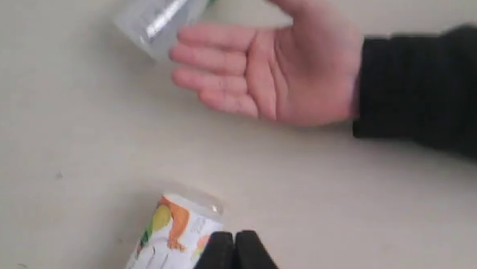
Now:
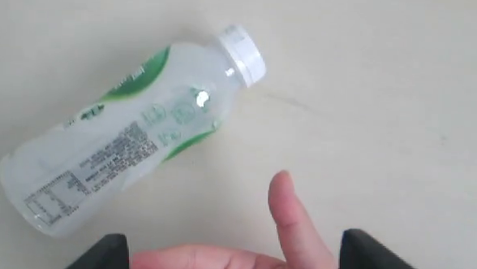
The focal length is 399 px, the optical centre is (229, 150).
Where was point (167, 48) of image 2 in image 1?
out of view
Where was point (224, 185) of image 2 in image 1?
[256, 3]
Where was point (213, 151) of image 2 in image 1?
out of view
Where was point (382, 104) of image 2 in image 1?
out of view
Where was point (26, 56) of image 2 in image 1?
out of view
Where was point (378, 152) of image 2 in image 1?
out of view
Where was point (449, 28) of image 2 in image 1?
out of view
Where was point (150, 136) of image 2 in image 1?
out of view
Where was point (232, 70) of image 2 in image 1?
out of view
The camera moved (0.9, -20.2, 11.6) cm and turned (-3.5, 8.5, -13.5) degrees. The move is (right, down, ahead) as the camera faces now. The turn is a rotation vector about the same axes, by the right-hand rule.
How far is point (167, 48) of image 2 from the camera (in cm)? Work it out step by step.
Same point in image 1: out of view, so can't triangulate
Depth ~ 25.1 cm
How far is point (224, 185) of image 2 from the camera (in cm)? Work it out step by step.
Same point in image 1: (256, 3)
Lens distortion: small
With the camera's turn undone = (256, 3) rotated by (3.5, -8.5, 13.5) degrees = (234, -21)
Shift in y = -21 - 185 = -206 px
Pixels from centre = -21 - 150 = -171 px
Depth = (focal length * move down - pixels from centre * move ahead) / shift = (399 * (-20.2) - (-171) * 11.6) / (-206) = (-8059.8 - (-1983.6)) / (-206) = -6076.2 / (-206) = 29.5 cm
